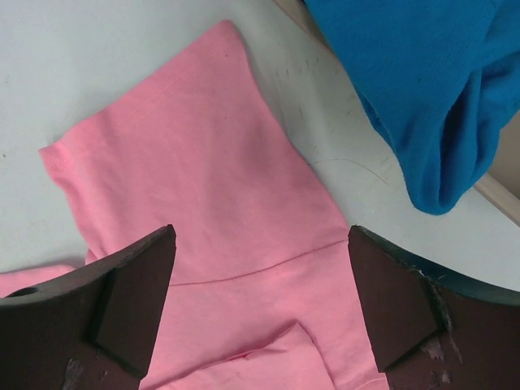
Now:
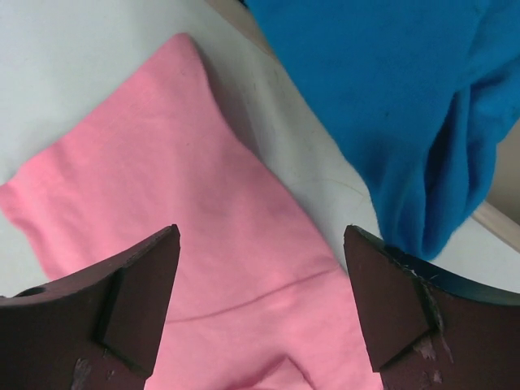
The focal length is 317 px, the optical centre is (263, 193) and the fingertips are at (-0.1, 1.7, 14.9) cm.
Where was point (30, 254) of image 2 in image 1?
[67, 212]
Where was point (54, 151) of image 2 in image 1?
[100, 118]
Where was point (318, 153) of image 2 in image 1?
[339, 136]
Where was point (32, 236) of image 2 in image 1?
[70, 195]
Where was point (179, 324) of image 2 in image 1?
[198, 286]
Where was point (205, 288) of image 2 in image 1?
[227, 252]
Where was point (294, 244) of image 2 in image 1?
[313, 216]
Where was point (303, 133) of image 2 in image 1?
[327, 117]
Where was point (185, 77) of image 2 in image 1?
[228, 58]
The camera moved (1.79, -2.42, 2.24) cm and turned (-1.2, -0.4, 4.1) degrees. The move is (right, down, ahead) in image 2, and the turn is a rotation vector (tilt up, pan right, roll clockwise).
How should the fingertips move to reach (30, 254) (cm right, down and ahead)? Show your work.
Same point in image 1: (67, 212)
Lens distortion: small
Corrected for the turn = (67, 212) rotated by (1.2, 0.4, -4.1) degrees = (72, 219)
Shift in x = 72 − 30 = 42 px
Pixels from centre = 72 − 263 = -191 px
Depth = (focal length × move right − pixels from centre × move ahead) / shift = (317 × 1.79 − (-191) × 2.24) / 42 = (567.43 − (-427.84)) / 42 = 995.27 / 42 = 23.7 cm
Right of the camera ≈ -17.7 cm
Down from the camera ≈ 4.7 cm
Offset = (right, down, depth) − fingertips = (-17.7, 4.7, 23.7) − (-0.1, 1.7, 14.9) = (-17.6, 3.0, 8.8) cm
If I closed now, would that point be between the fingertips? no
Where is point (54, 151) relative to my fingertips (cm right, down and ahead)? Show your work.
Same point in image 1: (100, 118)
Lens distortion: small
Corrected for the turn = (100, 118) rotated by (1.2, 0.4, -4.1) degrees = (97, 123)
Shift in x = 97 − 54 = 43 px
Pixels from centre = 97 − 263 = -166 px
Depth = (focal length × move right − pixels from centre × move ahead) / shift = (317 × 1.79 − (-166) × 2.24) / 43 = (567.43 − (-371.84)) / 43 = 939.27 / 43 = 21.8 cm
Right of the camera = (x − centre x) × depth / focal length = (54 − 263) × 21.8 / 317 = -14.4 cm
Down from the camera = (y − centre y) × depth / focal length = (151 − 193) × 21.8 / 317 = -2.9 cm
Offset = (right, down, depth) − fingertips = (-14.4, -2.9, 21.8) − (-0.1, 1.7, 14.9) = (-14.3, -4.6, 6.9) cm
If I closed now, would that point be between the fingertips? no
